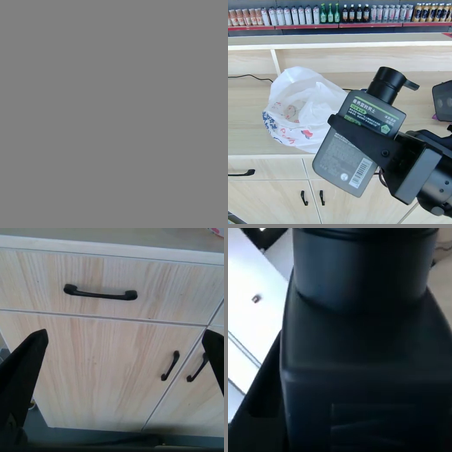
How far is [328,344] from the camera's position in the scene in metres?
0.058

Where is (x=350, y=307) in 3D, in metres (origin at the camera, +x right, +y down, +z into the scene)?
(0.002, -0.007, 0.065)

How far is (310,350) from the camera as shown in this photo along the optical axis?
0.057 meters

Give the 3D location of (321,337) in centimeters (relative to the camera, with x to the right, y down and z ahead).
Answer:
(-0.4, -0.1, 6.0)

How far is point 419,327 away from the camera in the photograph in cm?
6.4

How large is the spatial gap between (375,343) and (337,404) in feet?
0.049

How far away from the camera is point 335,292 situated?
64 millimetres

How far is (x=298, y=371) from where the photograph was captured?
0.182 feet

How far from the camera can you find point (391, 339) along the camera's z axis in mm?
61

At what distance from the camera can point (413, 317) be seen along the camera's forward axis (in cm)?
6.6

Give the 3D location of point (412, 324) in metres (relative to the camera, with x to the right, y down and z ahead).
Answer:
(0.016, -0.003, 0.065)

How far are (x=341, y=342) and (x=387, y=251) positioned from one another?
0.021 m

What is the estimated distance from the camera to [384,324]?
0.209 ft

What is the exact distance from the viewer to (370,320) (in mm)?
64
